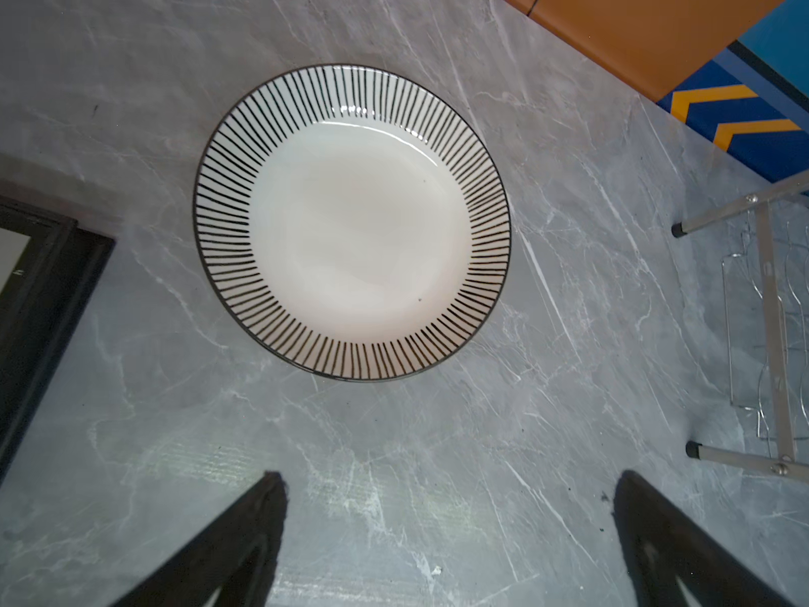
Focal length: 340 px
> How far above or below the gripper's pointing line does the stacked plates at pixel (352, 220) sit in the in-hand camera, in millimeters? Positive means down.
-18
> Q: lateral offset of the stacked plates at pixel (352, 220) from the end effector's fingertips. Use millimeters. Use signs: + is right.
-80
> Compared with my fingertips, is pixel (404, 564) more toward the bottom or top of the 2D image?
bottom
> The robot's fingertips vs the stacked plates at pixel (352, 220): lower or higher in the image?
lower
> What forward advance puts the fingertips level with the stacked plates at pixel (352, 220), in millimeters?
204
